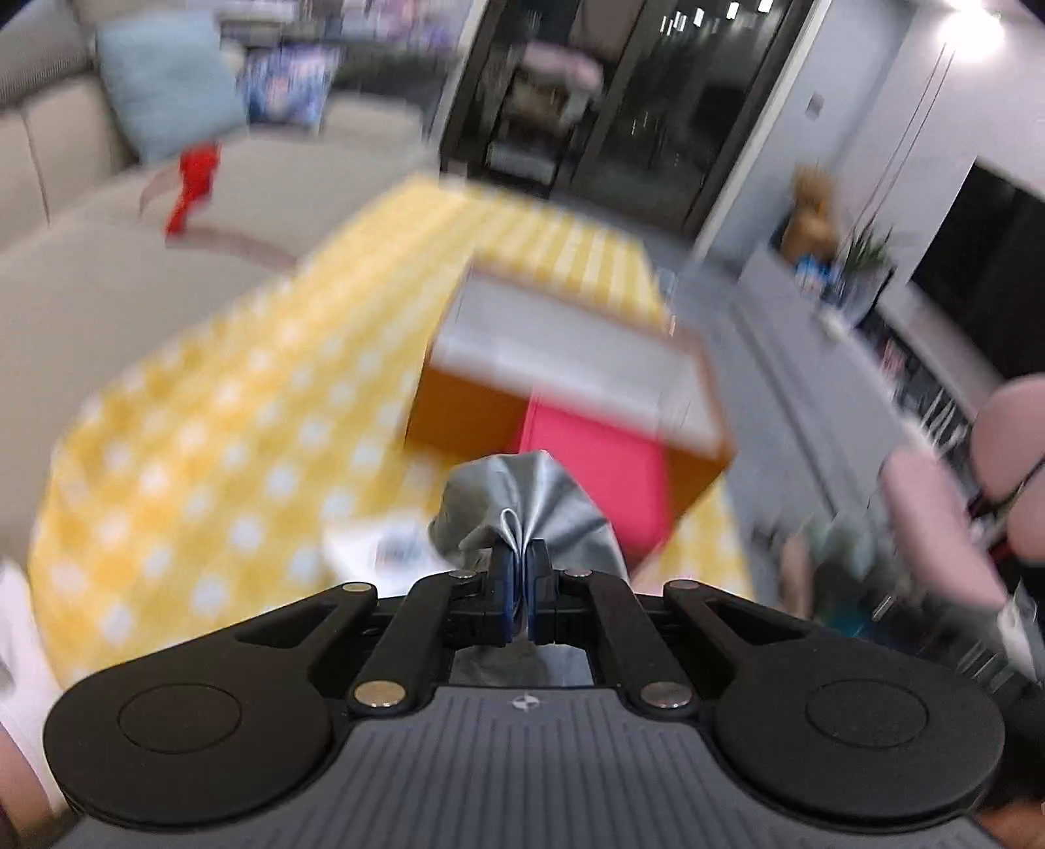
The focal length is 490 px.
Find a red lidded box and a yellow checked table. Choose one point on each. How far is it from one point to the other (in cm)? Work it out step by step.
Red lidded box: pixel (594, 471), depth: about 34.0 cm
Yellow checked table: pixel (216, 425), depth: about 38.0 cm
Difference in the image plane: about 33.1 cm
Depth difference = 38.0 - 34.0 = 4.0 cm
Distance = sqrt(difference in the image plane^2 + depth difference^2) = sqrt(33.1^2 + 4.0^2) = 33.3 cm
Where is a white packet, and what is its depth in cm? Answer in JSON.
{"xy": [386, 542], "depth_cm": 33.8}
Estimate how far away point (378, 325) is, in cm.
55.8
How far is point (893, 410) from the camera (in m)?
1.337
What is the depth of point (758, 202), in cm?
237.8
